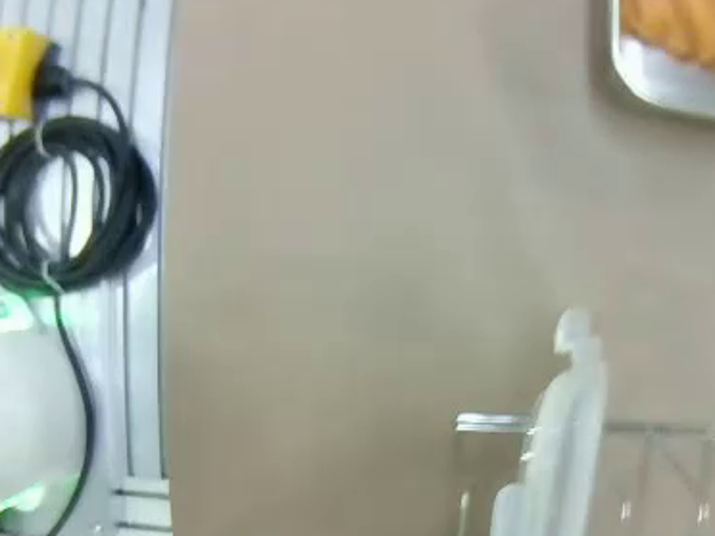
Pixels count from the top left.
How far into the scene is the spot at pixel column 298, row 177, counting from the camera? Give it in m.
Around 0.389 m
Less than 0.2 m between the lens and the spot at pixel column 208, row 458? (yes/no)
No
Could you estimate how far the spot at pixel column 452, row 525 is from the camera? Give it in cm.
Around 37.8 cm
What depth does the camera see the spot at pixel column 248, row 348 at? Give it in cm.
Around 39.3 cm
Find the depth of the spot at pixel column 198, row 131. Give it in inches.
Around 15.6 in
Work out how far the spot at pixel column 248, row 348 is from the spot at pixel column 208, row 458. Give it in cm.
Around 7.1 cm
